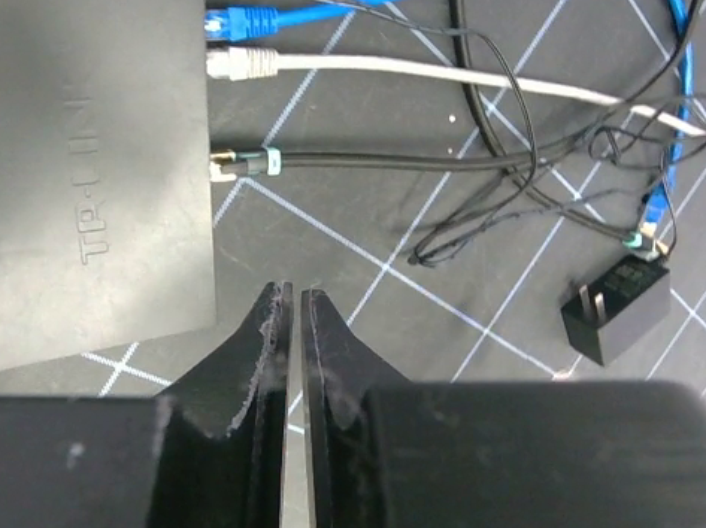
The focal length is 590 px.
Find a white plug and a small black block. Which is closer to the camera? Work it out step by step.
White plug: at (244, 66), depth ≈ 24.3 cm
Small black block: at (612, 313), depth ≈ 40.0 cm
Depths: 24.3 < 40.0
Answer: white plug
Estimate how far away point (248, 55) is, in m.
0.243
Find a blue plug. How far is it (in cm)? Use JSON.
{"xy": [244, 21], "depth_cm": 23.8}
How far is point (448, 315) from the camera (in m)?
0.369
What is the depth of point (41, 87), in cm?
20.5
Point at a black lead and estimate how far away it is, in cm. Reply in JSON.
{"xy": [239, 163], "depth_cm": 25.0}
